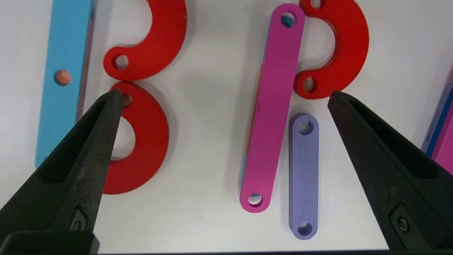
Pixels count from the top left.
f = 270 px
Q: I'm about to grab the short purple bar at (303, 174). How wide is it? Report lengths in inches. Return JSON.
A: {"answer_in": 0.8}
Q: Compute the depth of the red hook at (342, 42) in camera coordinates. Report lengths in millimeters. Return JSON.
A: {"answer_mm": 162}
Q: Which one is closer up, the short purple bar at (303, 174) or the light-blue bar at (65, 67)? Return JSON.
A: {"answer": "light-blue bar"}
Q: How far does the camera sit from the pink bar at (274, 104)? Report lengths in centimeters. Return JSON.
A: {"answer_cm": 16.0}
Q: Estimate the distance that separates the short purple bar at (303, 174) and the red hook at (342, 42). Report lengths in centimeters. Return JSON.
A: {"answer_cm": 8.7}
